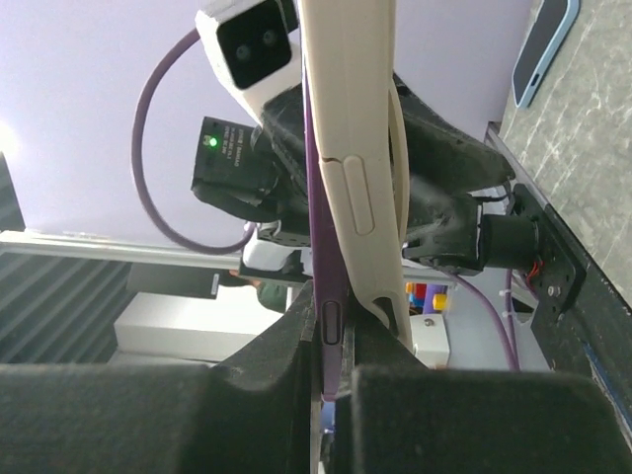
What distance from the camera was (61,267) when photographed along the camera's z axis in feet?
10.363

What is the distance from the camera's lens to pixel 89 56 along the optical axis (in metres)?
0.715

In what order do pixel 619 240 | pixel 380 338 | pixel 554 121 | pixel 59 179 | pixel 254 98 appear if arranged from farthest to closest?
pixel 59 179
pixel 554 121
pixel 619 240
pixel 254 98
pixel 380 338

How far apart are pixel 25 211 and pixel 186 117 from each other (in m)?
0.409

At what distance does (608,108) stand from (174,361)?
3.753 metres

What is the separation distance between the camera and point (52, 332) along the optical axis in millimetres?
3117

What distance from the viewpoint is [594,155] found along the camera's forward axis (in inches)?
14.93

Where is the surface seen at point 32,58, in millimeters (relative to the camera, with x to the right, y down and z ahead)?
(-457, -289, 731)

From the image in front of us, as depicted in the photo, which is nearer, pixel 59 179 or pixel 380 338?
pixel 380 338

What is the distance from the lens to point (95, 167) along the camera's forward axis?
821 mm

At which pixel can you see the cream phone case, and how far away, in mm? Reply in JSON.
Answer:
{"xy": [364, 148], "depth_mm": 82}

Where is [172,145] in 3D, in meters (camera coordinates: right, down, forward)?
(-0.252, -0.162, 0.781)

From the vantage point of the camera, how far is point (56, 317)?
3.134 m

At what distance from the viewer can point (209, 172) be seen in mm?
303

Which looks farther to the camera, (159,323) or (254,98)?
(159,323)

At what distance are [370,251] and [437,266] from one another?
1.250ft

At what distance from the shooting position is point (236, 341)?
11.260 feet

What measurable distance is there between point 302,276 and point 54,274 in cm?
308.3
